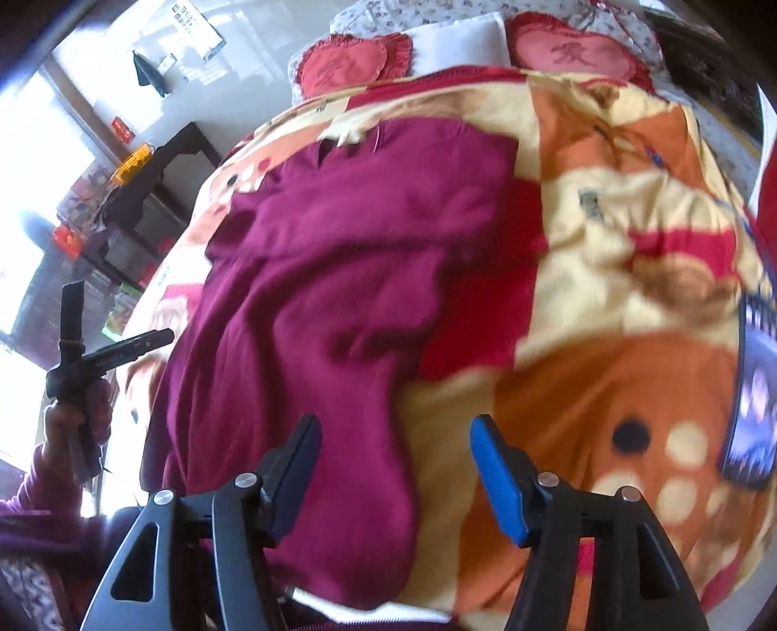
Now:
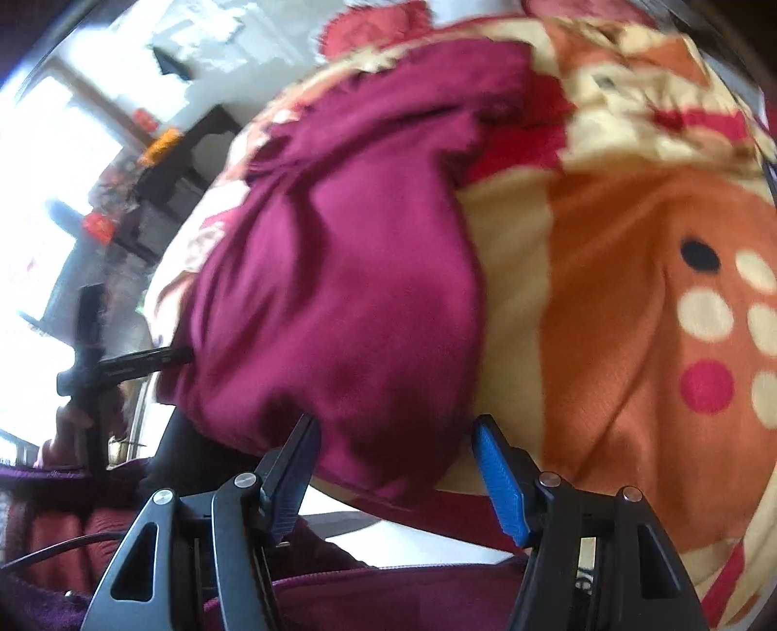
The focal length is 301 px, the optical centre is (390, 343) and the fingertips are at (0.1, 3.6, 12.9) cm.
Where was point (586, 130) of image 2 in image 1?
[555, 289]
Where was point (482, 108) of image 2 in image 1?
[447, 259]
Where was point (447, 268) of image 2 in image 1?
[391, 484]
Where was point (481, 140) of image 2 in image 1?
[439, 309]
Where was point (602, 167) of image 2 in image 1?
[558, 355]
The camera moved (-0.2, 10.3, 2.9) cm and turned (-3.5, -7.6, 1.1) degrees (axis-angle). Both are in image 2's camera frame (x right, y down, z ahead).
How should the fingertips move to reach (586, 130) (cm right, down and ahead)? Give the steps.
Same point in image 1: (555, 289)
Lens distortion: too large to triangulate
Estimated depth ≈ 14.5 cm
Right of the camera ≈ 14.7 cm
Down from the camera ≈ -16.0 cm
From the fingertips = (right, down, depth) − fingertips = (14.7, -16.0, 14.5) − (0.1, 3.6, 12.9) = (14.6, -19.6, 1.6) cm
Is that point where the fingertips would close? no
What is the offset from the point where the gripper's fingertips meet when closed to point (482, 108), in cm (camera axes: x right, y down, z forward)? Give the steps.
Same point in image 1: (447, 259)
Lens distortion: too large to triangulate
Estimated depth ≈ 17.0 cm
Right of the camera ≈ 7.1 cm
Down from the camera ≈ -18.1 cm
From the fingertips = (right, down, depth) − fingertips = (7.1, -18.1, 17.0) − (0.1, 3.6, 12.9) = (7.0, -21.7, 4.1) cm
Is that point where the fingertips would close? no
